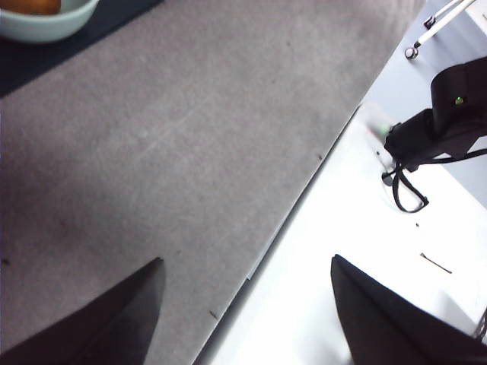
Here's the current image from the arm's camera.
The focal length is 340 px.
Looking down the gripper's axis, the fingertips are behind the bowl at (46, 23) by 6.9 in.
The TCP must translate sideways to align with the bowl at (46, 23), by 5.9 in to the left.
